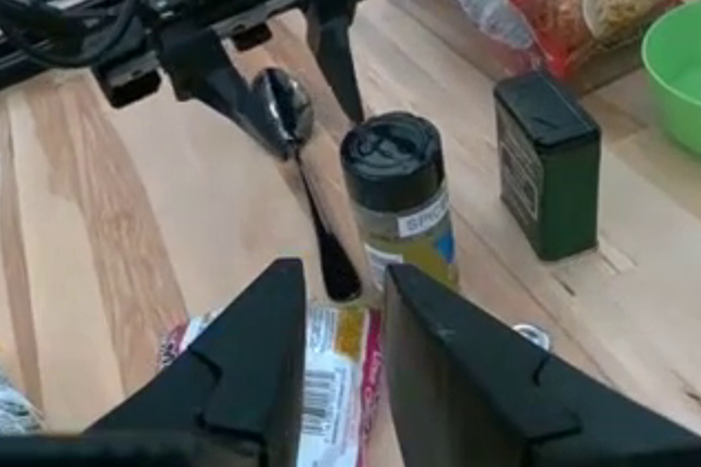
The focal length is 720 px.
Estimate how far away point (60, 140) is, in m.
0.58
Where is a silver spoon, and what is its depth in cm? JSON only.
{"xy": [335, 264], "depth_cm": 40.8}
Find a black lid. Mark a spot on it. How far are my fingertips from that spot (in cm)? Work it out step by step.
Where the fingertips would meet: pixel (349, 292), depth ≈ 10.9 cm
Black lid: pixel (394, 169), depth ≈ 30.2 cm
Forward = object depth − fingertip depth = 30.2 − 10.9 = 19.3 cm
Right of the fingertips ≈ 3.8 cm
Down from the fingertips ≈ -1.9 cm
Straight-line distance = √(forward² + right² + down²) = √(19.3² + 3.8² + (-1.9)²) = 19.8 cm
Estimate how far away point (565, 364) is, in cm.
7.0
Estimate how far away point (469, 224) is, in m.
0.41
